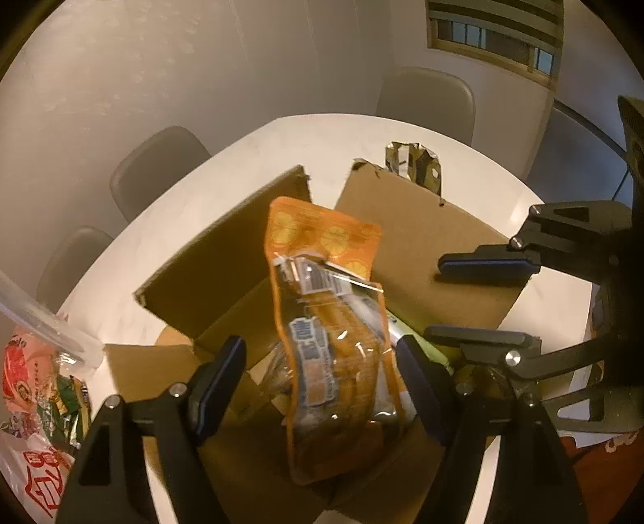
Can you see an open box? Reply YES or NO.
YES
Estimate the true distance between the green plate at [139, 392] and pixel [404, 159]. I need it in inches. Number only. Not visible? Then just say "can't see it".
can't see it
